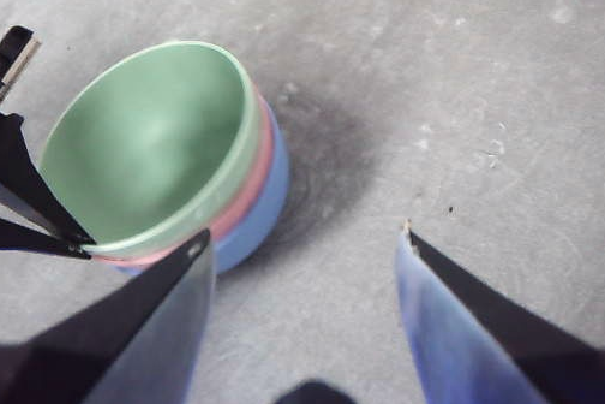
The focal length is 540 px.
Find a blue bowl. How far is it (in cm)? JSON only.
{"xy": [246, 236], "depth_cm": 32.1}
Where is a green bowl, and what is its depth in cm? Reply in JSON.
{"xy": [150, 150], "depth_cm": 39.7}
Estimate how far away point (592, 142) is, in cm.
35.8
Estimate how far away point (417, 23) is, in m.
0.451
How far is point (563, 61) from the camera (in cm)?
39.5
